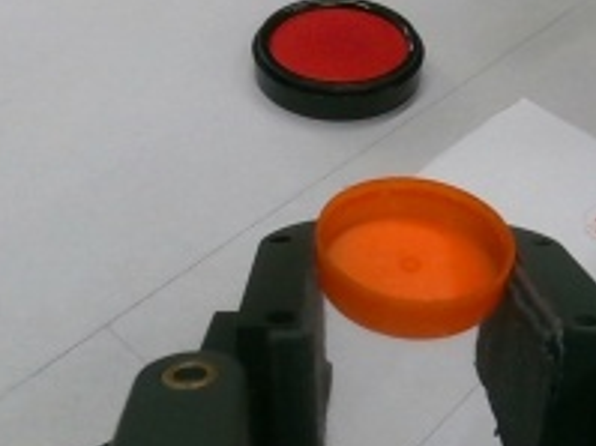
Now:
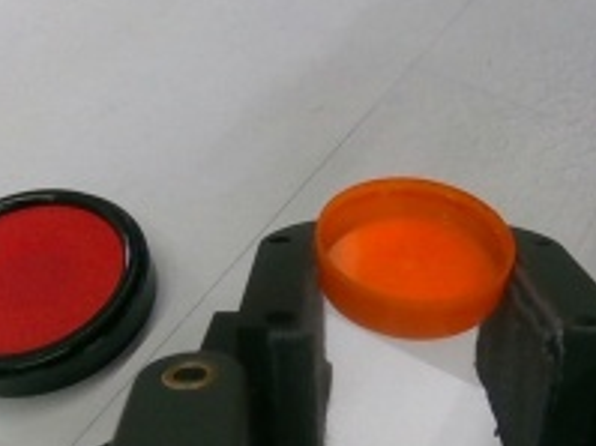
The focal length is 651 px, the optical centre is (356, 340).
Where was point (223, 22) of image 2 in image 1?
out of view
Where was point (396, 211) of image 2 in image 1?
moved
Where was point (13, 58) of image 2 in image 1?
out of view
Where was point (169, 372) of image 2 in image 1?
on the gripper
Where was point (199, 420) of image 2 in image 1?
on the gripper
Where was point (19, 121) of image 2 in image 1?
out of view
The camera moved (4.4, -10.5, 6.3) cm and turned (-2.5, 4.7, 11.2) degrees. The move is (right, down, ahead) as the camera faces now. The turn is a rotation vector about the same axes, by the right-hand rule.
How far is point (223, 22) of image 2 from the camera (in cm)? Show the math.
Same point in image 1: out of view, so can't triangulate
Depth ≈ 27.7 cm
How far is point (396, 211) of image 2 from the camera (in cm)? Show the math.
Same point in image 1: it moved, so can't triangulate
Depth ≈ 11.1 cm
